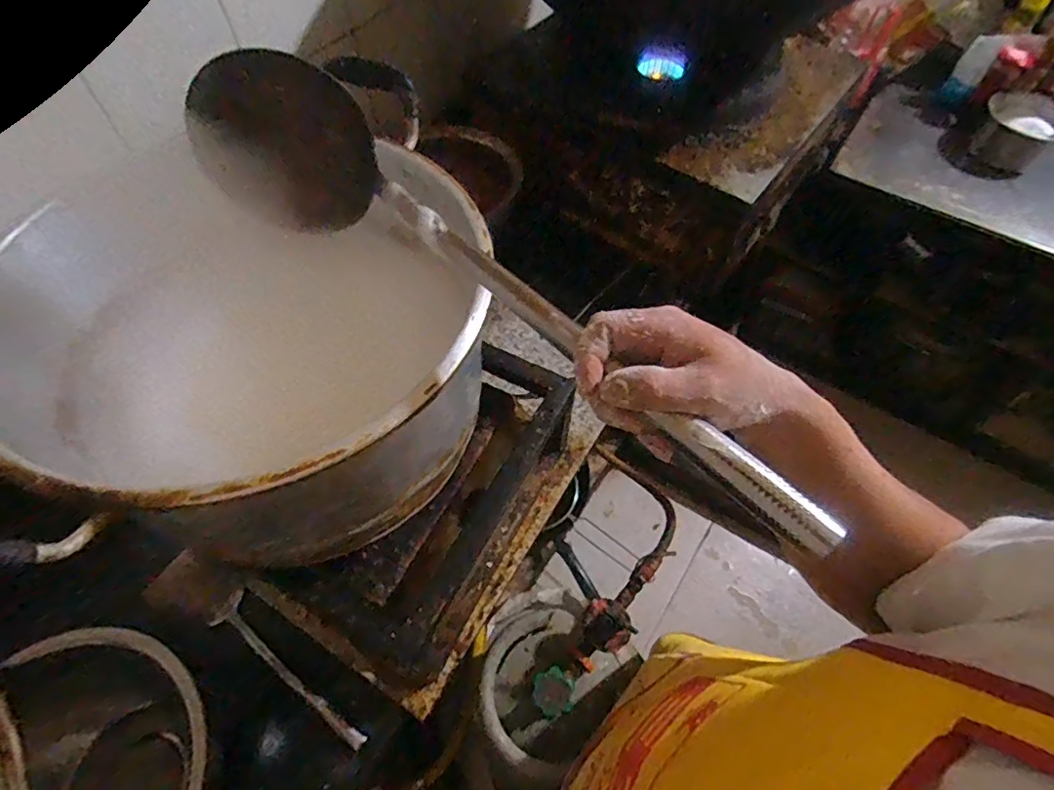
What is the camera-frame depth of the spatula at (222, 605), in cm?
65.0
